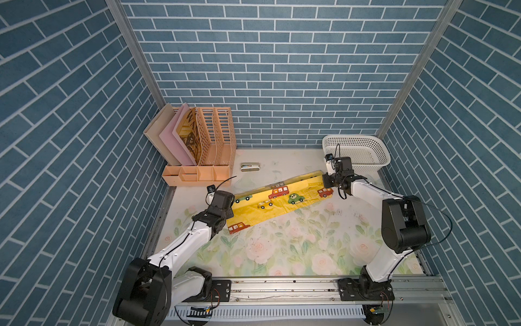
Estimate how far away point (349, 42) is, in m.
0.815
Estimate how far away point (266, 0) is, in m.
0.713
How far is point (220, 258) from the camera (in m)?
0.827
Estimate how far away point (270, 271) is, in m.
0.799
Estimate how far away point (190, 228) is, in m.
0.564
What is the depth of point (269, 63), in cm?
87.6
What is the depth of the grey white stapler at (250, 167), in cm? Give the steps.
Opposite edges: (240, 167), (260, 167)
True span ~ 11.3 cm
Span in pixels = 260 - 240 = 20 px
Focal length ~ 200 px
Depth = focal length * true span / span in pixels = 200 * 11.3 / 20 = 113.0 cm
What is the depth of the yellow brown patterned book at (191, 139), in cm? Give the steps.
Opposite edges: (186, 116), (196, 162)
True span ~ 23.7 cm
Span in pixels = sqrt((196 - 186)**2 + (162 - 116)**2) = 47 px
Depth = focal length * true span / span in pixels = 200 * 23.7 / 47 = 100.9 cm
